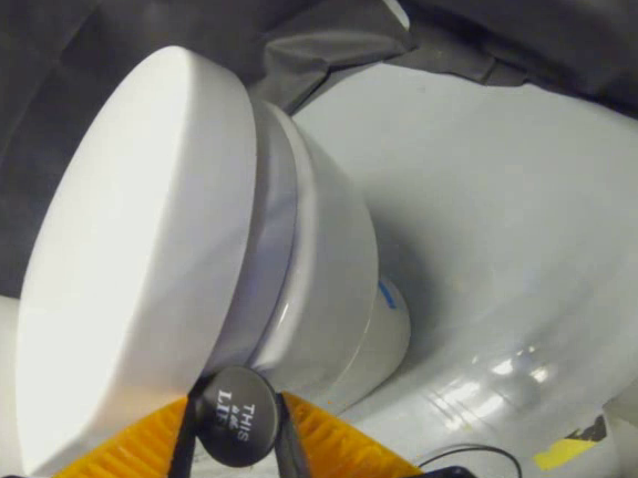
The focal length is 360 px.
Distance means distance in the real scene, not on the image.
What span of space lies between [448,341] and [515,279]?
0.402 ft

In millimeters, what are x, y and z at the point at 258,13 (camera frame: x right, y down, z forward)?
(-97, -614, 673)

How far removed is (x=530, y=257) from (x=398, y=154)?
29.3cm

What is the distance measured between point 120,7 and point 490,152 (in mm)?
797

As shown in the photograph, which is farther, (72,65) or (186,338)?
(72,65)

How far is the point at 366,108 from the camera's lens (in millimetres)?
662

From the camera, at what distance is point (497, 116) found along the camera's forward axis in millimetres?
487

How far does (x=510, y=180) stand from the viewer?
1.460 feet

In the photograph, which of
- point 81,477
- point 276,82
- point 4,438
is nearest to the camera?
point 81,477

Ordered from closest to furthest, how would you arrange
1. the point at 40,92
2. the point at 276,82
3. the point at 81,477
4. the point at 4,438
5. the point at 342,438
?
the point at 81,477 < the point at 342,438 < the point at 4,438 < the point at 40,92 < the point at 276,82

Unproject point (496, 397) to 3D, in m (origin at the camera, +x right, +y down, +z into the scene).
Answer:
(0.223, 0.200, 0.338)

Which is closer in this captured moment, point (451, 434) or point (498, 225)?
point (451, 434)

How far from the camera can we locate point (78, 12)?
477 mm

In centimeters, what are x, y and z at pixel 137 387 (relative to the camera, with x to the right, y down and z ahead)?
(-7.1, 7.1, 12.1)

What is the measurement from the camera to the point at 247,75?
2.733ft

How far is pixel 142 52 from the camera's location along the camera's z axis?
2.117ft

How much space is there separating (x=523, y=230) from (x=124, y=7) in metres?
0.886

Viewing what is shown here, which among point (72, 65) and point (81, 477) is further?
point (72, 65)

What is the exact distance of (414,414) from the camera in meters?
0.383

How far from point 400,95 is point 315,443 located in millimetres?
675

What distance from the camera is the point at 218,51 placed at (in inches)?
29.15

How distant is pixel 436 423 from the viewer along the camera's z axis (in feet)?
1.189

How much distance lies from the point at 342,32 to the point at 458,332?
28.07 inches
